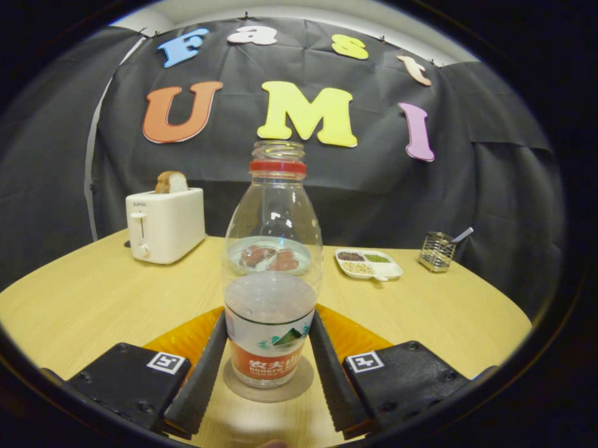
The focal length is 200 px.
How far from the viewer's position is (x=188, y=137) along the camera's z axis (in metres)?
0.66

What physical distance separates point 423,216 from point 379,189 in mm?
273

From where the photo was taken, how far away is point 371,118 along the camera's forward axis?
0.72 m

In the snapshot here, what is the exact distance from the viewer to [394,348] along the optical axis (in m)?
0.07

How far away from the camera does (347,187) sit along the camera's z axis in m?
0.76

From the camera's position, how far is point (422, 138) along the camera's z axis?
73.8 cm

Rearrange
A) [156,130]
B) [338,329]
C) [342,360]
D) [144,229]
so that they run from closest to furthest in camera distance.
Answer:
1. [342,360]
2. [338,329]
3. [144,229]
4. [156,130]

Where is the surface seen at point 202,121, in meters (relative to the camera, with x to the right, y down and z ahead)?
(-0.362, -0.478, 0.651)

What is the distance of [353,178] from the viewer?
2.486 ft

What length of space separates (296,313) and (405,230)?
2.839 ft

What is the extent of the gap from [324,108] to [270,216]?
80.2 centimetres

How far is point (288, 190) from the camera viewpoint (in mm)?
104

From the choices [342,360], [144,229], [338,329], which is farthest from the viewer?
[144,229]

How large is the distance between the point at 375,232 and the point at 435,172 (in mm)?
448

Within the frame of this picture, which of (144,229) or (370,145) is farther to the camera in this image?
(370,145)

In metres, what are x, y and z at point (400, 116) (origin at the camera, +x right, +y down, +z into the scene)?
(0.485, -0.555, 0.719)

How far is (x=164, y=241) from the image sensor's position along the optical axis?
371mm

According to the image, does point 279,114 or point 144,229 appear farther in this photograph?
point 279,114

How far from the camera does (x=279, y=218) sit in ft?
0.33

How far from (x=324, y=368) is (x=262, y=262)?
7.4cm

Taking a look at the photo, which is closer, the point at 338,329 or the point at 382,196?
the point at 338,329

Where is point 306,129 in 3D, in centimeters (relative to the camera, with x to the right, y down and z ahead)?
(4.2, -41.4, 70.7)

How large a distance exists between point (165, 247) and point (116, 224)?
0.65 meters
